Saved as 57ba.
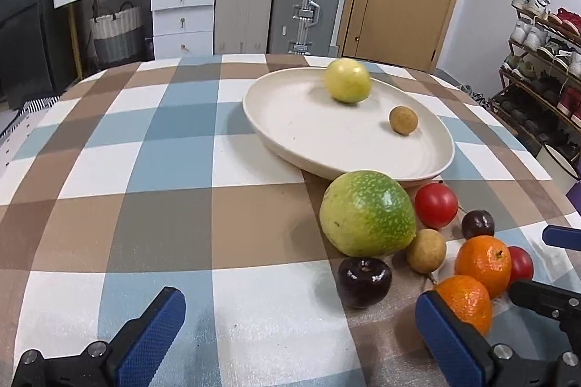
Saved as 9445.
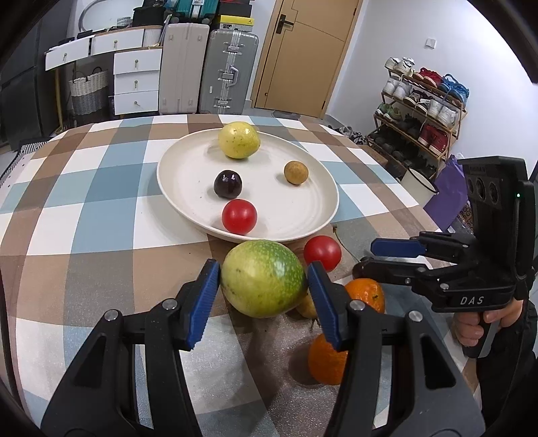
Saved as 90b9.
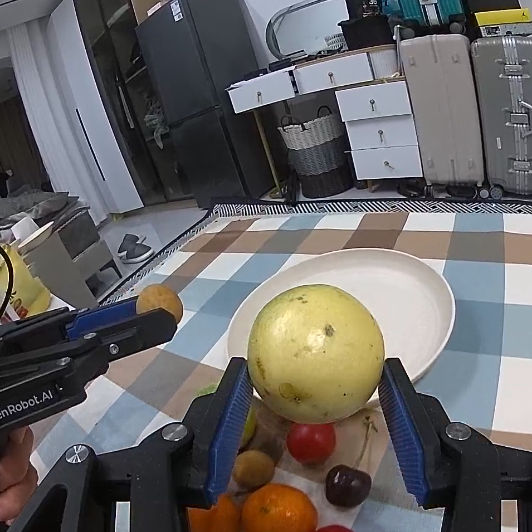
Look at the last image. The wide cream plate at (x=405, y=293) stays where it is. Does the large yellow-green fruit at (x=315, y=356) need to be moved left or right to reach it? Right.
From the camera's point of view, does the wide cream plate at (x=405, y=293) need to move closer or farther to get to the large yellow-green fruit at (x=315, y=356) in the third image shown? Closer.
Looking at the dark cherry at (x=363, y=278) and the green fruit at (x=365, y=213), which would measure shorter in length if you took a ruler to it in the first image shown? The dark cherry.
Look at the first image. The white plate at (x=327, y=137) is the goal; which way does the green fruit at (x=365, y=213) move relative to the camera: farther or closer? Farther.
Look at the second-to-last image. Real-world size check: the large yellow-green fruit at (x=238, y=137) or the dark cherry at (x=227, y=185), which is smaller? The dark cherry.
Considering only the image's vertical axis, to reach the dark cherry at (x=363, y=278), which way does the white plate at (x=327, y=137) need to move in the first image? Down.
